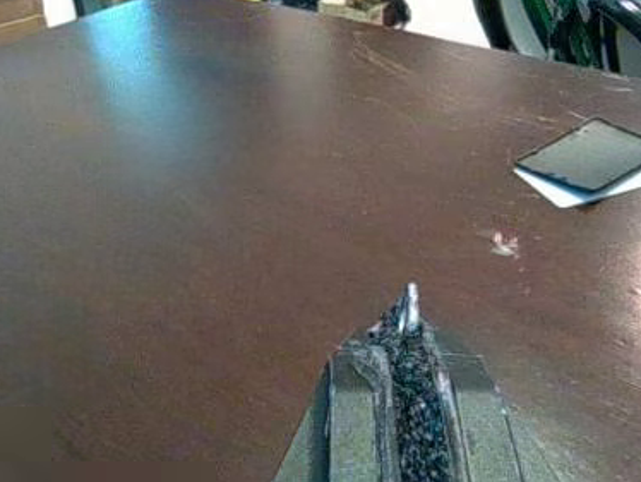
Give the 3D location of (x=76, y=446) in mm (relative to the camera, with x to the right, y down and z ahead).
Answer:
(-94, 79, 264)

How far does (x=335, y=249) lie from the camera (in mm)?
365

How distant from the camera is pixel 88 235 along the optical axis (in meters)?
0.390

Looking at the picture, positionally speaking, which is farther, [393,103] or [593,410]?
[393,103]

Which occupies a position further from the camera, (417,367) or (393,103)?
(393,103)

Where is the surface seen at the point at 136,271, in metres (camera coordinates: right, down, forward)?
(-0.095, 0.016, 0.357)

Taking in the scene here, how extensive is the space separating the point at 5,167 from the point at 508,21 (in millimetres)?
565

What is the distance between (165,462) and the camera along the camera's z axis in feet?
0.840

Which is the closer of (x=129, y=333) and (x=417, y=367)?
(x=417, y=367)

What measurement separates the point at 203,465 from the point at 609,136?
345 mm

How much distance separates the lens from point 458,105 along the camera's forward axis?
0.511 meters

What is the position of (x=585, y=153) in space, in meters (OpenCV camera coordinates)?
(0.168, -0.056, 0.437)

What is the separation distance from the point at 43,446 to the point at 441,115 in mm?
347

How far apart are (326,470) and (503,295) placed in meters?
0.264

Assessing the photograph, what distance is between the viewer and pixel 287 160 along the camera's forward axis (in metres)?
0.451

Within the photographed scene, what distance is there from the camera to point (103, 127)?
51.0 centimetres

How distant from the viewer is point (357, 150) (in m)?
0.458

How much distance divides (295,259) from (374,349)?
263mm

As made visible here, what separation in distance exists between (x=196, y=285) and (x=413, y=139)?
197 millimetres

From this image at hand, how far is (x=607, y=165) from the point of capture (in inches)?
16.68

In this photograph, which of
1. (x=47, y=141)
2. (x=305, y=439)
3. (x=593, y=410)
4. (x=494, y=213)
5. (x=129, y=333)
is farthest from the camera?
(x=47, y=141)

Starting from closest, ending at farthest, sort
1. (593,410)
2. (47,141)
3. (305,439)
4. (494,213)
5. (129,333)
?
(305,439) → (593,410) → (129,333) → (494,213) → (47,141)

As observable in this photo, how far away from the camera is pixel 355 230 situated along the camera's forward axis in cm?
37.8
